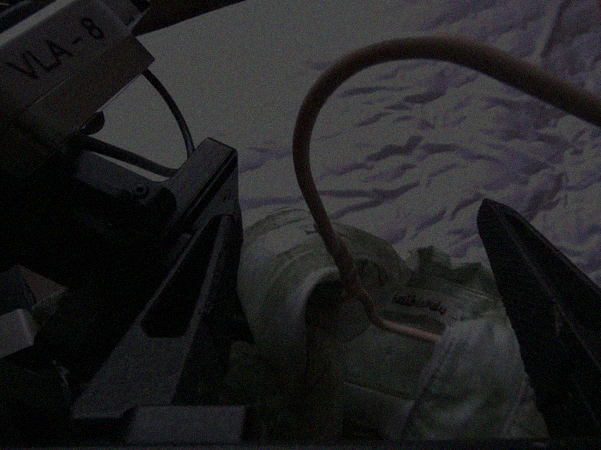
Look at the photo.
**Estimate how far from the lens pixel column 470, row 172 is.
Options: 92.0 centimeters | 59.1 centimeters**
59.1 centimeters

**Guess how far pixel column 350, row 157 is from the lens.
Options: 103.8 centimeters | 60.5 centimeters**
60.5 centimeters

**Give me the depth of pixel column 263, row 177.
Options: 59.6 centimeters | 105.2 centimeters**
59.6 centimeters

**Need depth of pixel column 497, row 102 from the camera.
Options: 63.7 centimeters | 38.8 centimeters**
63.7 centimeters

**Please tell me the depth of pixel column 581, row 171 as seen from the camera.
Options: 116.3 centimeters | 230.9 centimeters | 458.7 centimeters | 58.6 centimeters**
58.6 centimeters

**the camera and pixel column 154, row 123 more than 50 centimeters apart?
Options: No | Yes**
Yes

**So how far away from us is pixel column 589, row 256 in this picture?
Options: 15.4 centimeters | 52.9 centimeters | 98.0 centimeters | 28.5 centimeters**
52.9 centimeters

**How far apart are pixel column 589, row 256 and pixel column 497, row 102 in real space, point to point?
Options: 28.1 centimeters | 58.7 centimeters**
28.1 centimeters

